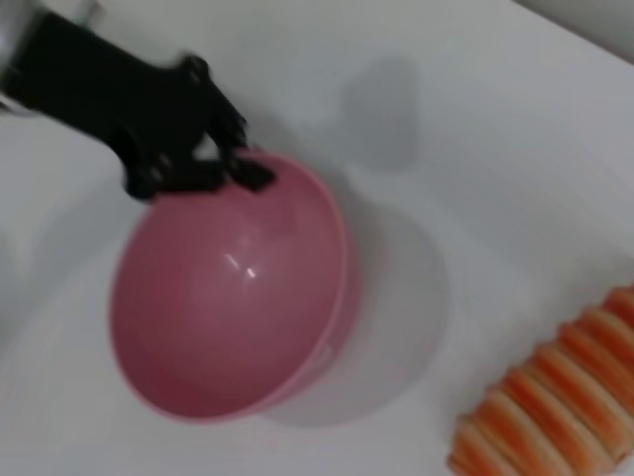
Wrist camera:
how far away is the spot at (183,336) from the camera in this shot
(A) 59.5 cm
(B) 37.0 cm
-> B
Of the spot at (52,180) and the spot at (144,450), is the latter farther from the camera?
(A) No
(B) Yes
-> A
Camera distance of the spot at (592,195)?
(A) 21.1 cm
(B) 35.0 cm
-> B
